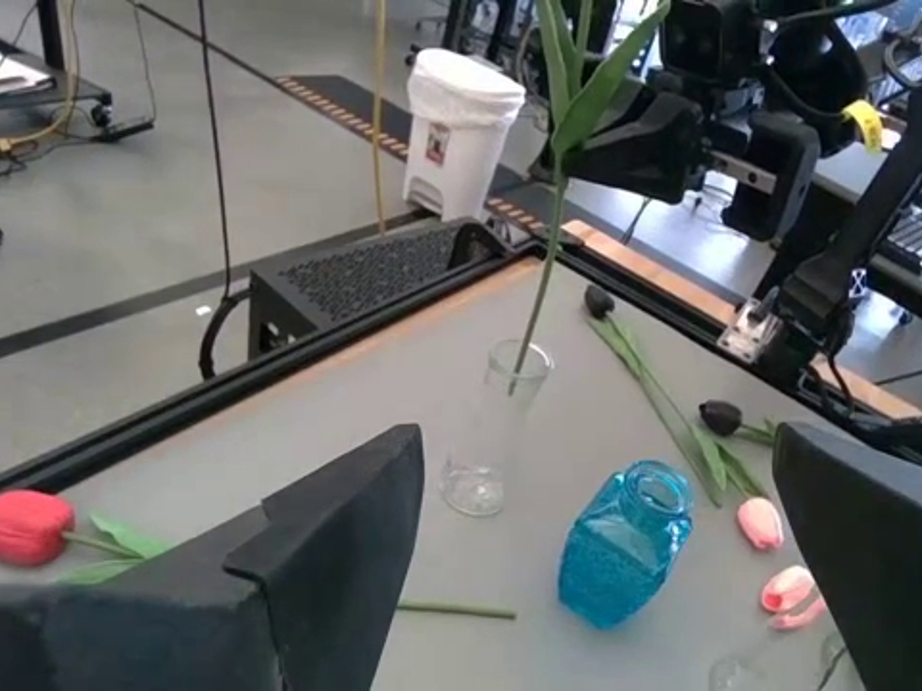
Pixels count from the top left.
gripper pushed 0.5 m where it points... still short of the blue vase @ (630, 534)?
no
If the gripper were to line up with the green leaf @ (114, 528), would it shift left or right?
left
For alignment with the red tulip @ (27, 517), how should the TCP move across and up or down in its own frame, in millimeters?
left 311 and down 159
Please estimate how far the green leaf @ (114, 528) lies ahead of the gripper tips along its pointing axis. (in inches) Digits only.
8.9
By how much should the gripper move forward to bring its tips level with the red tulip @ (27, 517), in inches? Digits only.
8.2
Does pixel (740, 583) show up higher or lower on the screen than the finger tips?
lower
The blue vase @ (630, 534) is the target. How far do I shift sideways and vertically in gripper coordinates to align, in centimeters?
right 4.6 and down 18.4
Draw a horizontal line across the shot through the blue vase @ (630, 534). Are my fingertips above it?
yes
